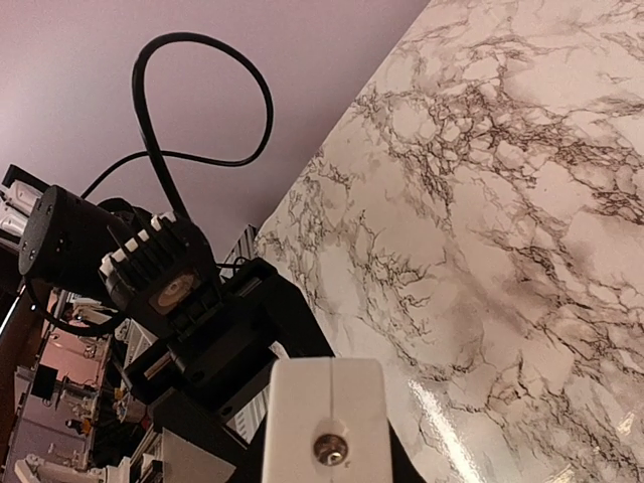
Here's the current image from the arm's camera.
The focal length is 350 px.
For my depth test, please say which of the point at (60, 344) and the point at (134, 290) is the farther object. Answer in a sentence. From the camera's viewpoint, the farther of the point at (60, 344) and the point at (134, 290) is the point at (60, 344).
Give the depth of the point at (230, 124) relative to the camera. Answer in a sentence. The estimated depth of the point at (230, 124) from the camera is 62.6 cm.
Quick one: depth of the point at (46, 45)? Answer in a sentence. The point at (46, 45) is at a depth of 44.5 cm.
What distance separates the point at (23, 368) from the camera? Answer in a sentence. The distance between the camera and the point at (23, 368) comes out to 247.5 cm.
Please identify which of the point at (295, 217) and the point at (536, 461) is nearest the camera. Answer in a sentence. Of the point at (295, 217) and the point at (536, 461), nearest the camera position is the point at (536, 461).
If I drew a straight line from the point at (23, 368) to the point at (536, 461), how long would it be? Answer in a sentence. The point at (23, 368) and the point at (536, 461) sit about 402.8 cm from each other.
